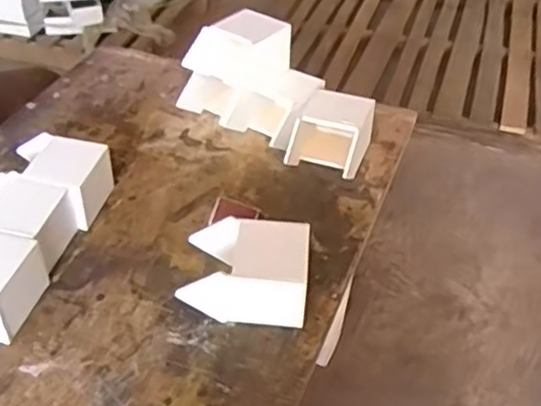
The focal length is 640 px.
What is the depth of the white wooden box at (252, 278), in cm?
78.8
